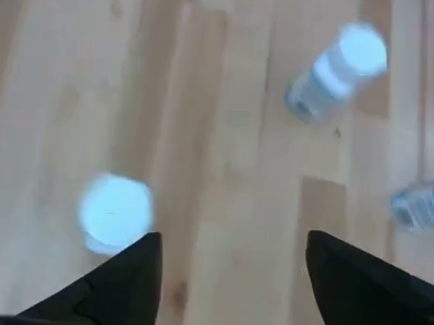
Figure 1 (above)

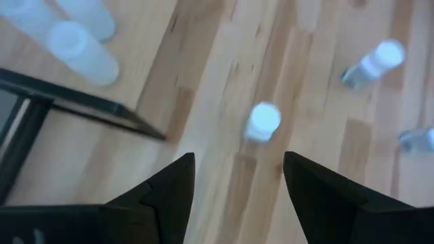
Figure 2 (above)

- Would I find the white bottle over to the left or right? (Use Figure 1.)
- Right
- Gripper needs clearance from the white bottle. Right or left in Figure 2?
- Right
